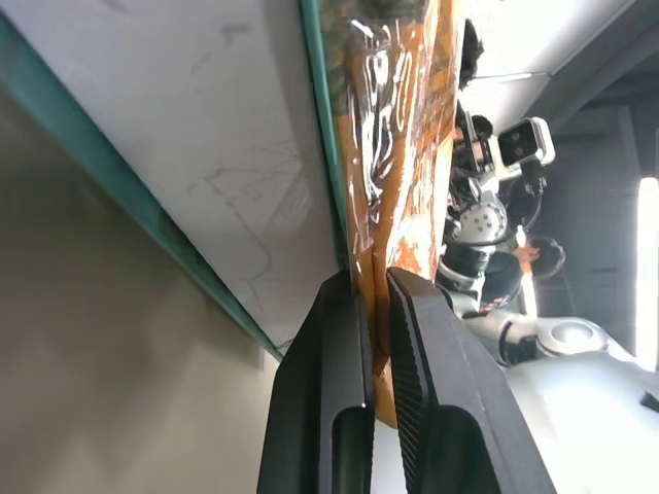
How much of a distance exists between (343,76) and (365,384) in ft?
0.168

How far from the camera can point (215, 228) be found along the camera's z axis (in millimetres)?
92

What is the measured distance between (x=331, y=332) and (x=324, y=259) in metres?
0.032

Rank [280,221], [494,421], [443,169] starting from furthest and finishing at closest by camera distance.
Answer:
[443,169]
[280,221]
[494,421]

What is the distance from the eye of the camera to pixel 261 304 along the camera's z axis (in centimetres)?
12.0

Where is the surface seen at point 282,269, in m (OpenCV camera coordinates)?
(-0.012, 0.005, 0.105)

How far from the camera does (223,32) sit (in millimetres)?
60

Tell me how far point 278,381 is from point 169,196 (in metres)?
0.045

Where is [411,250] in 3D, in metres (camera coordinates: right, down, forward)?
(0.021, 0.000, 0.106)

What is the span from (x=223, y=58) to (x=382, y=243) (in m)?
0.045

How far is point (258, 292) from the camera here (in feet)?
0.376

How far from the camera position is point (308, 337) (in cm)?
7.4

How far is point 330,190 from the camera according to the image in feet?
0.279

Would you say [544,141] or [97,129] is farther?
[544,141]

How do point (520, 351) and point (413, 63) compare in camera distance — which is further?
point (520, 351)

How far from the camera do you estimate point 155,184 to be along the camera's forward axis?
82 millimetres

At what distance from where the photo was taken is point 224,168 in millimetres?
79

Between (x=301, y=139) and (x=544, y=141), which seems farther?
(x=544, y=141)

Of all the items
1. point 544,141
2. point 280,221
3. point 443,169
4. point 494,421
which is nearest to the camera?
point 494,421

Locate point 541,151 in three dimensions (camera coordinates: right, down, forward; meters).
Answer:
(0.205, -0.095, 0.392)

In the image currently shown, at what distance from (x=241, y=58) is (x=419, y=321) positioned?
0.053m

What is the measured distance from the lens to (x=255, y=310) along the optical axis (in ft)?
0.401
